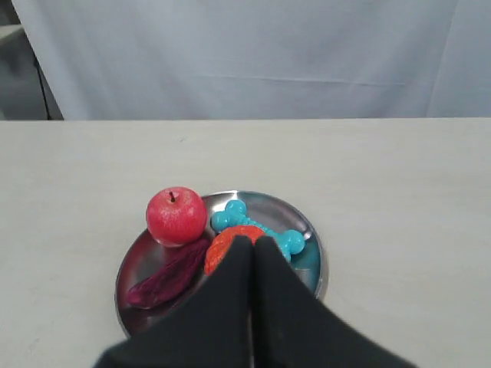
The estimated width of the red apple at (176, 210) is 80 millimeters.
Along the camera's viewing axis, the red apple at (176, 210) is 488 millimeters out.
